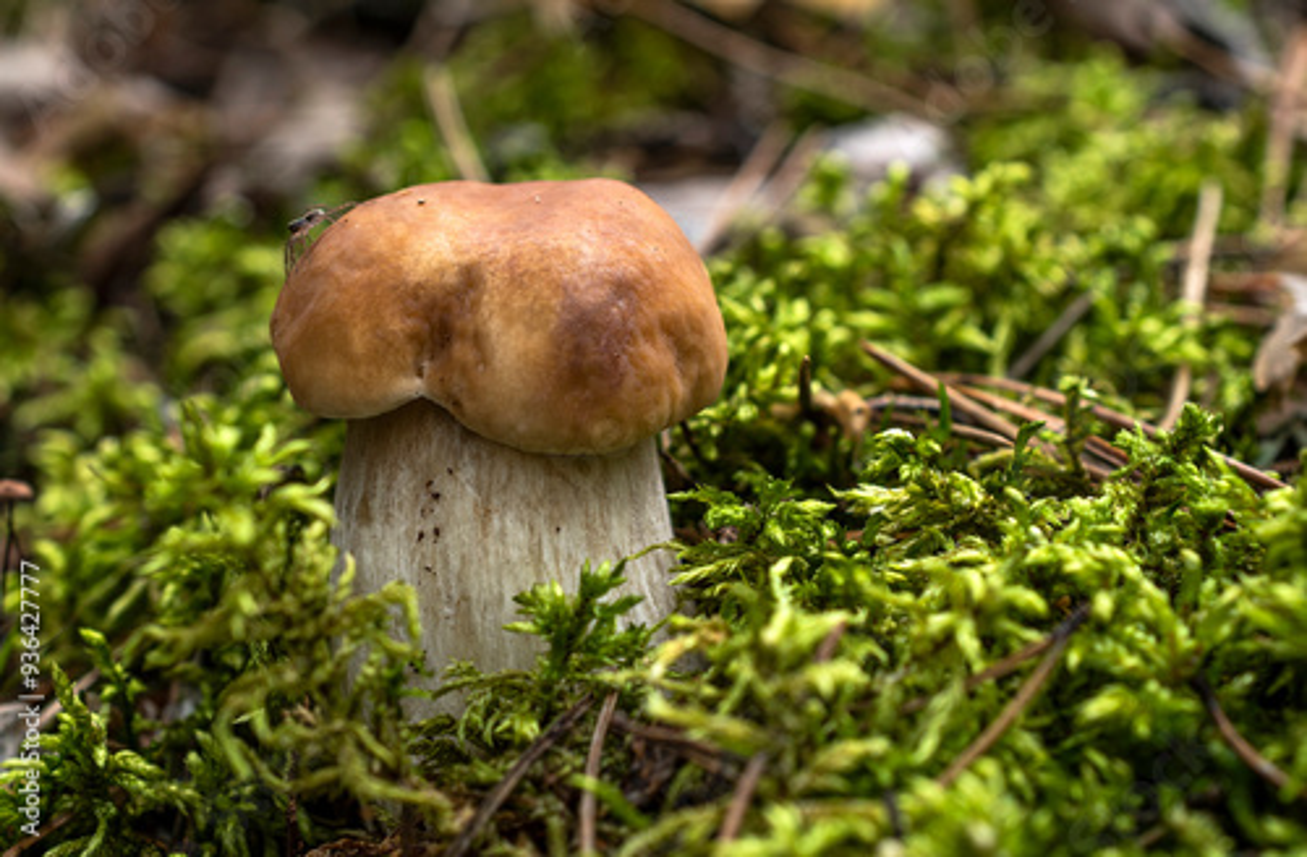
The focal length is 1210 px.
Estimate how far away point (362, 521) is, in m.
0.178
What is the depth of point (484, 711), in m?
0.165
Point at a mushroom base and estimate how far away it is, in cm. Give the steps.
Position in the image: (492, 529)
Edges: (338, 510), (673, 557)
Size in the image = √((673 - 338)² + (557 - 510)²) = 338 px
Real size ≈ 4.9 cm
Depth = focal length × real size / size in the image = 1210 × 4.9 / 338 = 17.5 cm
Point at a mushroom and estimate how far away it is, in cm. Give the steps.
Position in the image: (503, 390)
Edges: (487, 667), (513, 186)
Size in the image = √((513 - 487)² + (667 - 186)²) = 482 px
Real size ≈ 6.7 cm
Depth = focal length × real size / size in the image = 1210 × 6.7 / 482 = 16.8 cm
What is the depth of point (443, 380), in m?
0.163
